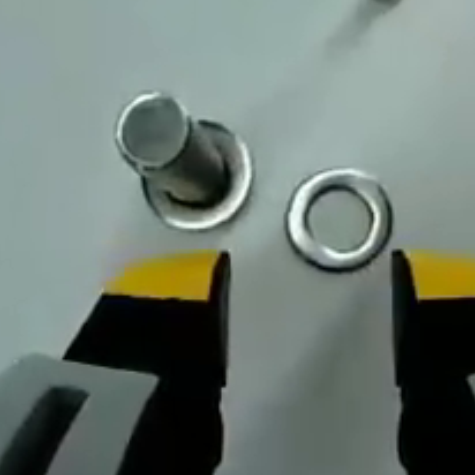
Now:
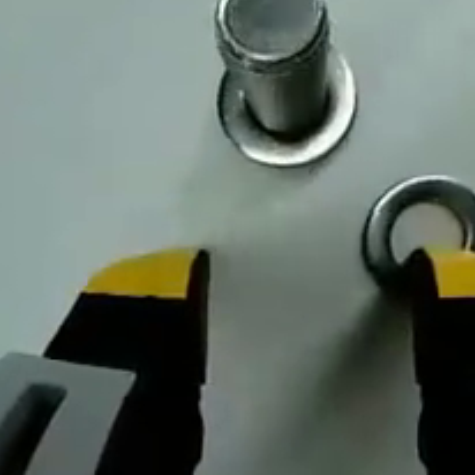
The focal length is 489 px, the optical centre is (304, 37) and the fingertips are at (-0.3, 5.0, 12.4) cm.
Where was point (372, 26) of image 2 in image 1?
[262, 105]
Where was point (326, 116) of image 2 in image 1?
[229, 185]
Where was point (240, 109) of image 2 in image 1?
[159, 188]
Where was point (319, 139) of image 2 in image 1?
[226, 205]
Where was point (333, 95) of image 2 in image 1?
[232, 169]
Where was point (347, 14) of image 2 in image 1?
[237, 97]
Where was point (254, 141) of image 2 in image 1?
[174, 212]
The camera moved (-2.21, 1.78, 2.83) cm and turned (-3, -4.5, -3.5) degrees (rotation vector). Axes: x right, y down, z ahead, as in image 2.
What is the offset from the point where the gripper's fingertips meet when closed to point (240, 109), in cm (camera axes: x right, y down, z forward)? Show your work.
Match in image 1: (159, 188)
Lens distortion: too large to triangulate
Depth ≈ 13.4 cm
Right of the camera = (x - centre x) × depth / focal length = (240 - 304) × 13.4 / 489 = -1.8 cm
Down from the camera = (y - centre y) × depth / focal length = (109 - 37) × 13.4 / 489 = 2.0 cm
Offset = (right, down, depth) - fingertips = (-1.8, 2.0, 13.4) - (-0.3, 5.0, 12.4) = (-1.5, -3.0, 1.0) cm
If I closed now, would that point be between the fingertips? no
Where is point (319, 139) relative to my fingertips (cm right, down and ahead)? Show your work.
Match in image 1: (226, 205)
Lens distortion: too large to triangulate
Depth ≈ 13.3 cm
Right of the camera = (x - centre x) × depth / focal length = (319 - 304) × 13.3 / 489 = 0.4 cm
Down from the camera = (y - centre y) × depth / focal length = (139 - 37) × 13.3 / 489 = 2.8 cm
Offset = (right, down, depth) - fingertips = (0.4, 2.8, 13.3) - (-0.3, 5.0, 12.4) = (0.7, -2.2, 0.9) cm
If I closed now, would that point be between the fingertips? no
